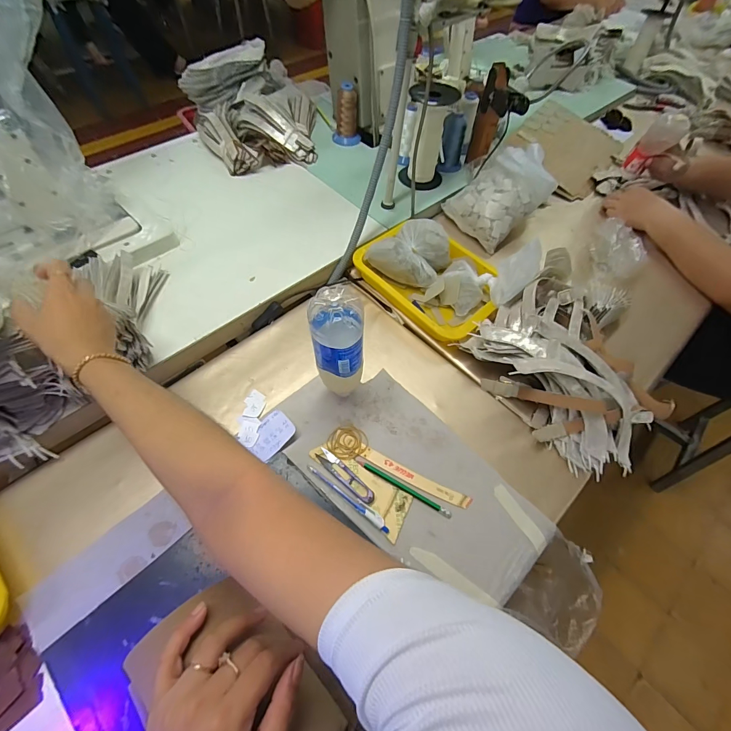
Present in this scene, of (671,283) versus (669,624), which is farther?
(669,624)

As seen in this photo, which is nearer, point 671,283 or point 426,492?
point 426,492

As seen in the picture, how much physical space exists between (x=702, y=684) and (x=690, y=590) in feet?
0.764

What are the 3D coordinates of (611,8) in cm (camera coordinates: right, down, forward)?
(98.4, -142.8, 154.3)

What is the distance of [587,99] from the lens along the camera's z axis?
3.610 feet

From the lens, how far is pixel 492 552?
46.0 centimetres

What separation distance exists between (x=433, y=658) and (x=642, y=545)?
136.2 cm

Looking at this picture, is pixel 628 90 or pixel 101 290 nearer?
pixel 101 290

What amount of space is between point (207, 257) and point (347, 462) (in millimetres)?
455

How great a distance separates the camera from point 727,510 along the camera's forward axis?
49.13 inches

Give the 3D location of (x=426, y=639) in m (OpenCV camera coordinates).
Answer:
(0.028, 0.126, 0.162)

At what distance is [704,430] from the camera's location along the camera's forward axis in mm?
1267

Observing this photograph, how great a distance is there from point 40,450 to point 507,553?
0.623 meters

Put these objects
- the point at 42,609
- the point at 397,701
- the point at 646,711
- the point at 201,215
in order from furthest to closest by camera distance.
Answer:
1. the point at 646,711
2. the point at 201,215
3. the point at 42,609
4. the point at 397,701

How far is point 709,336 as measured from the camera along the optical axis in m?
0.968

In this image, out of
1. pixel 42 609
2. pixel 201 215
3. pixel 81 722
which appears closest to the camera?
pixel 81 722

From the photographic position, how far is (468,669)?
14.9 centimetres

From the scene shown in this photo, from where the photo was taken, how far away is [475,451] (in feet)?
1.713

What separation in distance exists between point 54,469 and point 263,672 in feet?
1.428

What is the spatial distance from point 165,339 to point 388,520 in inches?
16.93

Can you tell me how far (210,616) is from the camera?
0.272 m

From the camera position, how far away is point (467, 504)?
48.9 centimetres

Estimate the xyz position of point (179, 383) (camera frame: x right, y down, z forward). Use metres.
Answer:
(-0.289, 0.030, 0.562)
